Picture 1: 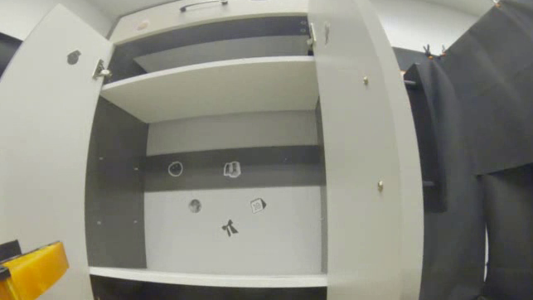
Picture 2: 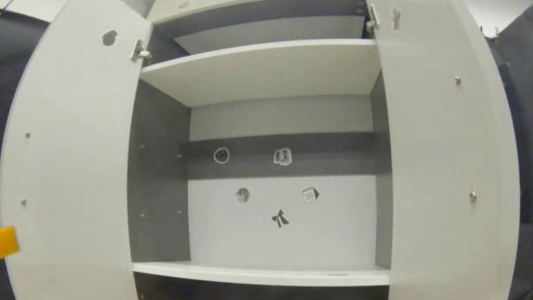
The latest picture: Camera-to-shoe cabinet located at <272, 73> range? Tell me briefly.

Approximately 578 mm.

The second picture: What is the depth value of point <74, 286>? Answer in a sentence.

That's 313 mm.

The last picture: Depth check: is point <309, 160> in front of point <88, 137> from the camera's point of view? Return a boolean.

false

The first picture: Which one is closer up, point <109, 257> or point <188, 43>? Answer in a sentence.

Point <109, 257> is in front.

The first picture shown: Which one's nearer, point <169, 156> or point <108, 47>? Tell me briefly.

Closer: point <108, 47>

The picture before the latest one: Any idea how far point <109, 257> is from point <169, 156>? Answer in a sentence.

The distance is about 378 mm.

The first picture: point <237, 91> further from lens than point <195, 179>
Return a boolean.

false

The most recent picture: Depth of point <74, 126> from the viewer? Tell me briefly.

Approximately 374 mm.

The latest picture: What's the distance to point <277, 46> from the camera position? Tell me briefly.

467 mm or so.

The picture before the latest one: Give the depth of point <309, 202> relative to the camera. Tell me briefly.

Roughly 693 mm.

